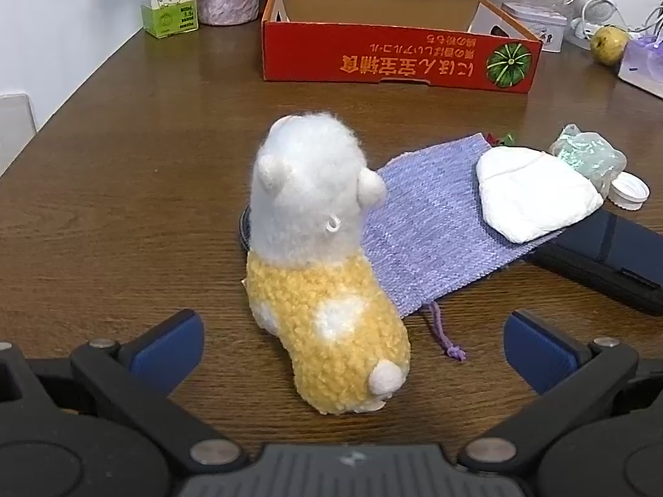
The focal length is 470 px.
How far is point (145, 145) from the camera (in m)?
0.396
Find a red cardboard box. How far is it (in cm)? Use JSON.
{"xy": [319, 35], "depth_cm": 48.7}
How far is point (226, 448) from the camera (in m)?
0.061
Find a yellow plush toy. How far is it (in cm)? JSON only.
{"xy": [316, 294], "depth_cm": 20.1}
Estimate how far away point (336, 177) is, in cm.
18.6
